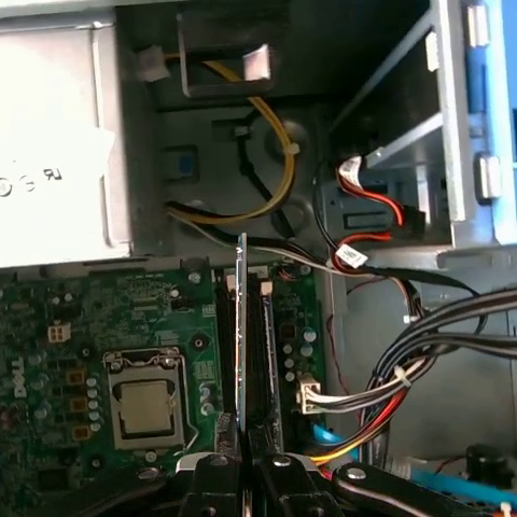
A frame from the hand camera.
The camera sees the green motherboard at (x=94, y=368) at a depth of 11.2 in.
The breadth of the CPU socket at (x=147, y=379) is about 1.9 in.
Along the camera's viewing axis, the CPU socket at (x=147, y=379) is 11.0 in out.
